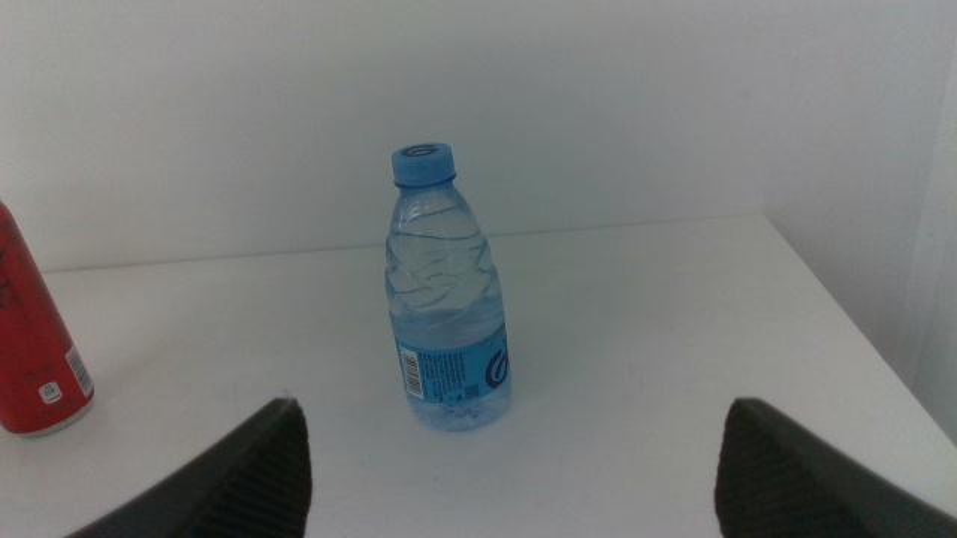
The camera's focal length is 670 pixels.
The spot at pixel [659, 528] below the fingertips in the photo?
Yes.
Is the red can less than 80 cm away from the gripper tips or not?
yes
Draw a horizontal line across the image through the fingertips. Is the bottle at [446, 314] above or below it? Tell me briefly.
In the image, the bottle at [446, 314] is above the fingertips.
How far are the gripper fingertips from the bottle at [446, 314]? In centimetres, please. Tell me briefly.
About 23.9 cm straight-line.
